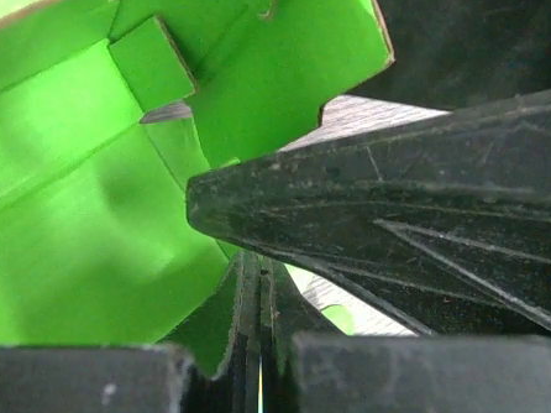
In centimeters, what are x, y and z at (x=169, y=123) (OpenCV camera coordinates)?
(-3.1, -2.4, 14.0)

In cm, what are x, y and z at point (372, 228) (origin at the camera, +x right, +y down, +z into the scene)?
(1.6, 0.3, 7.9)

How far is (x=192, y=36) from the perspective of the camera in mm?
111

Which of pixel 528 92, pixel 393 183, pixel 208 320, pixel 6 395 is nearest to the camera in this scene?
pixel 6 395

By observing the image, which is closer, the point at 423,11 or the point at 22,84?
the point at 423,11

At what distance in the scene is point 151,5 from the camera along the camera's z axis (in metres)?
0.110

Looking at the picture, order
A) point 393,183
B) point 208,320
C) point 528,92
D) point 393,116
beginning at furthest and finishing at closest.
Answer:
point 393,116
point 528,92
point 208,320
point 393,183

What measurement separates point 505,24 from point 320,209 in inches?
2.26

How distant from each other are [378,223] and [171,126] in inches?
3.26

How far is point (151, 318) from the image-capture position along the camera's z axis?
0.439 ft

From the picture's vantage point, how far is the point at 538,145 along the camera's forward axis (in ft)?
0.184

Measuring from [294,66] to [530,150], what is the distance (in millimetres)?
52

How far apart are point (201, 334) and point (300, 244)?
2.4cm

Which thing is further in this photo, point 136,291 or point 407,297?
point 136,291

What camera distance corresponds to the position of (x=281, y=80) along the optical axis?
101 millimetres

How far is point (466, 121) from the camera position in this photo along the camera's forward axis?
2.44 inches

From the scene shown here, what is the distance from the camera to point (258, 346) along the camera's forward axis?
0.275 feet

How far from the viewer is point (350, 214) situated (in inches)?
2.98

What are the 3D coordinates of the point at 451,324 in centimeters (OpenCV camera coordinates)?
(3.4, 2.3, 9.3)

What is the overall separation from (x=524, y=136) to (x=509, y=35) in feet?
0.175

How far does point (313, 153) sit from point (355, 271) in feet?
0.101

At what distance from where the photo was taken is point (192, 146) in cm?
14.3

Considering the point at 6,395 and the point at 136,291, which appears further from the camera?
the point at 136,291
